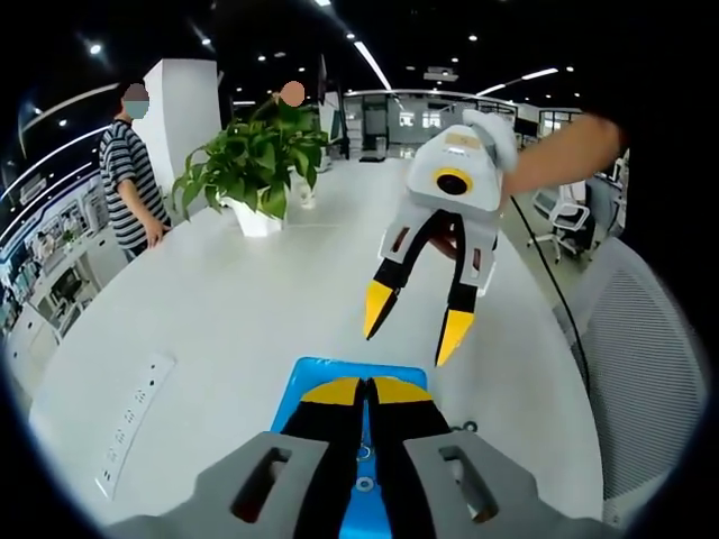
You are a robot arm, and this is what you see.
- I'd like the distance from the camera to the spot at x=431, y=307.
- ~33.3 cm
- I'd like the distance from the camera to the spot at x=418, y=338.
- ~28.8 cm
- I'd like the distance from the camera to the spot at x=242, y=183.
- ~40.8 cm
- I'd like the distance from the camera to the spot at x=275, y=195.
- ~46.5 cm
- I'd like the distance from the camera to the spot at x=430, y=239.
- ~22.6 cm
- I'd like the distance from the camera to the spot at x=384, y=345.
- ~28.4 cm
